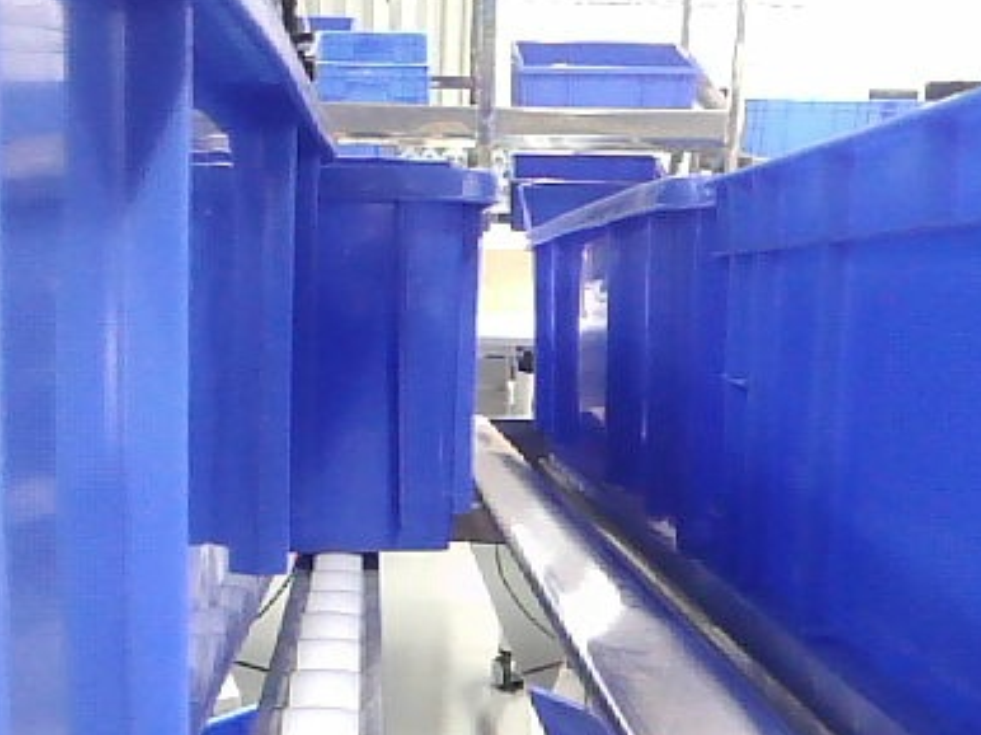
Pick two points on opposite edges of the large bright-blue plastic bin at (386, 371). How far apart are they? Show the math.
Actual size ≈ 17.9 cm
Edge pixels: (373, 548), (402, 163)
Size in the image = √((402 - 373)² + (548 - 163)²) = 386 px
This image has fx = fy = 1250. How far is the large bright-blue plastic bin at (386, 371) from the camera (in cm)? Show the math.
Distance = focal length × actual size / size in the image = 1250 × 17.9 / 386 = 58.0 cm
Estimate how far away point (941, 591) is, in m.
0.338
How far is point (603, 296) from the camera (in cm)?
72.4
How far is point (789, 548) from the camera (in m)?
0.441
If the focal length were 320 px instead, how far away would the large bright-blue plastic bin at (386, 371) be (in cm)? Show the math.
Distance = focal length × actual size / size in the image = 320 × 17.9 / 386 = 14.8 cm
